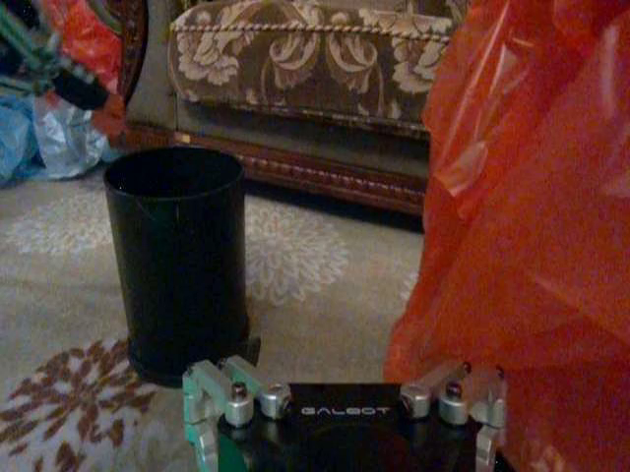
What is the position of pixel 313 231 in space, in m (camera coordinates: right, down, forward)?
(-0.014, -0.026, 0.997)

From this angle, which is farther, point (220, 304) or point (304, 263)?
point (304, 263)

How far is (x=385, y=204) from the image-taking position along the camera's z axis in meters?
0.972

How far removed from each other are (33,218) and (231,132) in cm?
58.5

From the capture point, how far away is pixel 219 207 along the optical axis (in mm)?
486

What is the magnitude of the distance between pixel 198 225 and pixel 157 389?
0.787ft

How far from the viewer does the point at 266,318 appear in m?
0.704

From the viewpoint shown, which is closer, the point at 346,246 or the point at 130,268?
the point at 130,268

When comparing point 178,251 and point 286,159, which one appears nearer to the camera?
point 178,251

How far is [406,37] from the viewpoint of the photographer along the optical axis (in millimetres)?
782

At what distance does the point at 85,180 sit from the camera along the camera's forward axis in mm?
1120

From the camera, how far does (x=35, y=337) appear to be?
595 mm

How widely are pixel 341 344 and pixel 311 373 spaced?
0.090m

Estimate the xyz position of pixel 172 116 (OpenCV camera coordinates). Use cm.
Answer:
(-48.0, -31.3, 105.0)

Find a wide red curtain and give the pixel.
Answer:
[532, 216]

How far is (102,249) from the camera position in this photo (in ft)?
2.704

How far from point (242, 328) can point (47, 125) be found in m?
0.972

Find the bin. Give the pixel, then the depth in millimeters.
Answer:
(176, 255), 476 millimeters

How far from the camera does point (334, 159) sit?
3.252ft
